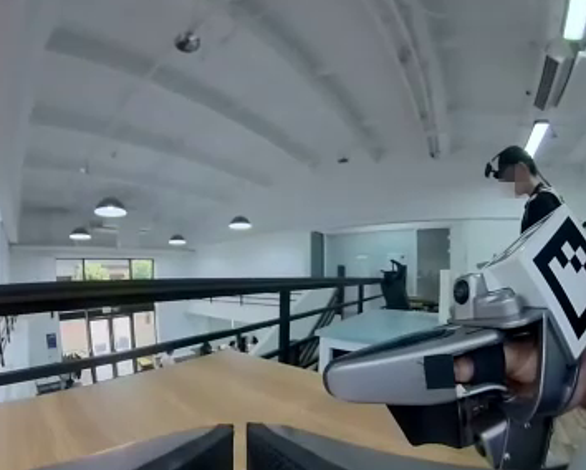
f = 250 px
(1) Can you tell if the spot at pixel 171,199 is more than 30 feet away from the camera? (yes/no)
Solution: no
(2) Tell me how far into the scene the spot at pixel 207,249 sits, measured from the camera. No need to be exact.
Solution: roughly 26 feet
(3) Give me the depth of the spot at pixel 242,149. No need to be exact.
Solution: roughly 18 feet
(4) The spot at pixel 72,270 or the spot at pixel 169,78: which one is nearer the camera?
Solution: the spot at pixel 169,78
(5) How far off is the spot at pixel 240,247 from whoever took this picture? No need to be exact.
Solution: roughly 25 feet
